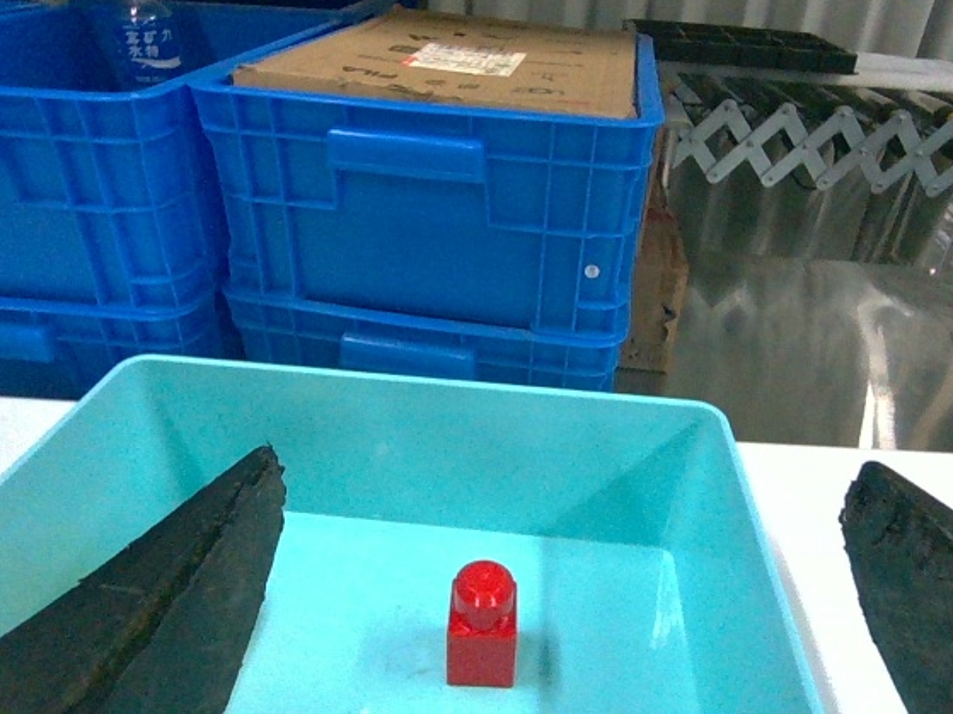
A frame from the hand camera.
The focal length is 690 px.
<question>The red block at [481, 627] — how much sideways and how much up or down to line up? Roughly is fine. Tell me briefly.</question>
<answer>Roughly 1 in to the left and 8 in down.</answer>
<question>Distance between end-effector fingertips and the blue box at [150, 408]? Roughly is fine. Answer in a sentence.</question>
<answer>The blue box at [150, 408] is 13 in away.</answer>
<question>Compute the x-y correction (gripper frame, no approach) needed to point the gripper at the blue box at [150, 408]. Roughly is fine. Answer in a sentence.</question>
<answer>Aligning the claw with the blue box at [150, 408] in gripper coordinates takes 8 in to the left and 6 in down.</answer>
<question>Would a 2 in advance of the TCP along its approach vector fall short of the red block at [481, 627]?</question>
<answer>yes</answer>
